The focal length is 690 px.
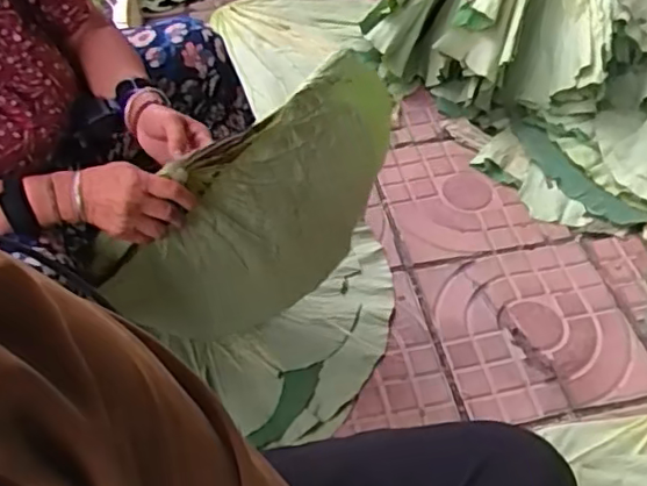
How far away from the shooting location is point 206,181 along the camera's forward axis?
2.682 ft

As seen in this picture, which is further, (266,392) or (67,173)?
(266,392)

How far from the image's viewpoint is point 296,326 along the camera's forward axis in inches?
42.76

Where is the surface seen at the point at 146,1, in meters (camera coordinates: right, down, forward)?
(-0.472, -0.644, 1.851)

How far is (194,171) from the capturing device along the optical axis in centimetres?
80.5

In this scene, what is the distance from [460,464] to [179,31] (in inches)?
31.01

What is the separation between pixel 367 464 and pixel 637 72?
1.135m

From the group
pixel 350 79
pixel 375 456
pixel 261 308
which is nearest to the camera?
pixel 375 456

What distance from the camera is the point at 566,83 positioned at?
139.0 cm

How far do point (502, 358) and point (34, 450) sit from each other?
37.14 inches

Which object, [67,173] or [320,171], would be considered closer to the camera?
[67,173]

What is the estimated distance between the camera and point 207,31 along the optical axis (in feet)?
3.492

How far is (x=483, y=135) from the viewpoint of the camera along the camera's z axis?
56.00 inches

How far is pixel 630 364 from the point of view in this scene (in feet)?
3.450

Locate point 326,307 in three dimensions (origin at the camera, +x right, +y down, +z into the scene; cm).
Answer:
(0.6, 10.4, 111.6)

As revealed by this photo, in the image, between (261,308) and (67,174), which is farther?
(261,308)

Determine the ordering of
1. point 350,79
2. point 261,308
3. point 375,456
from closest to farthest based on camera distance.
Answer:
point 375,456, point 350,79, point 261,308

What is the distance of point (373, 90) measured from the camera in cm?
87.3

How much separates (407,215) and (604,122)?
0.439m

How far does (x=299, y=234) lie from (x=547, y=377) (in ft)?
1.424

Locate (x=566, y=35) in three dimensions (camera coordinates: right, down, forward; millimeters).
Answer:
(499, -426, 1425)

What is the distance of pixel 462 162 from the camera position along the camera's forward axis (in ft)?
4.530

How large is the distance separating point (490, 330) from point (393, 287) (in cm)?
17.6
